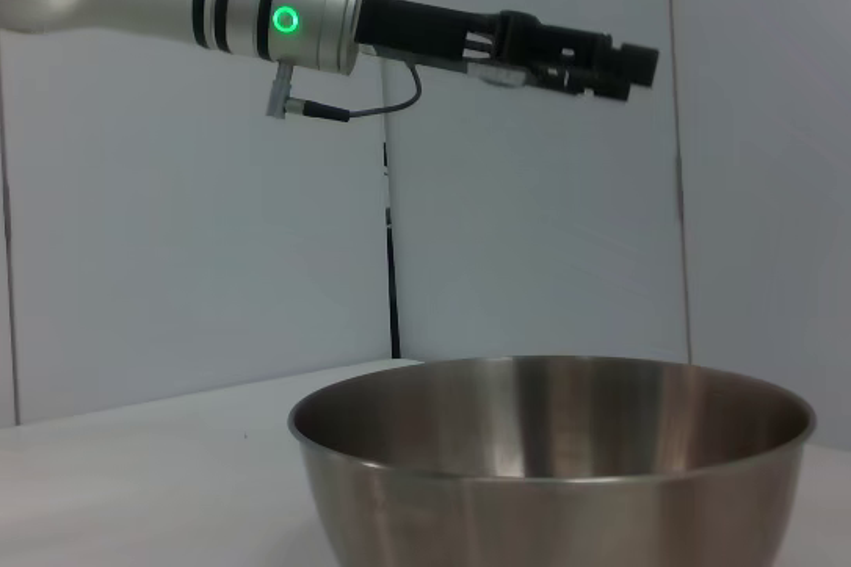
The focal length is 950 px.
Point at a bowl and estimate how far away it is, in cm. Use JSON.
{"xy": [483, 461], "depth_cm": 50.1}
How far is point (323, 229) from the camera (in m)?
1.011
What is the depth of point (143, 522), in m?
0.561
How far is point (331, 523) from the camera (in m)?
0.374
